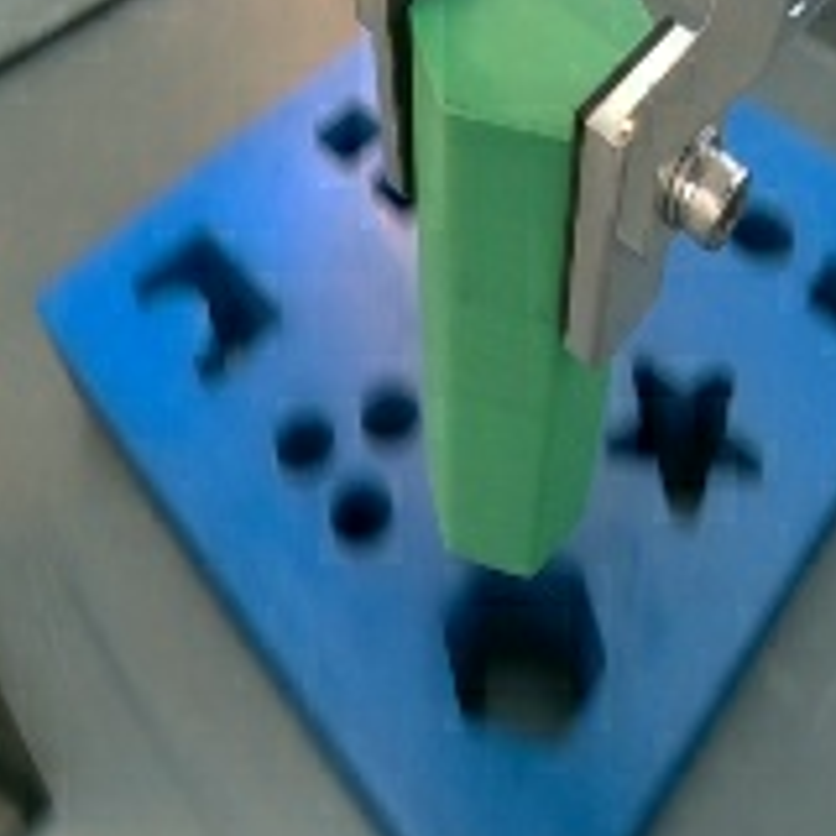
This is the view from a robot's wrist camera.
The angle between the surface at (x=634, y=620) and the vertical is 89 deg.
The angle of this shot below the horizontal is 53 deg.
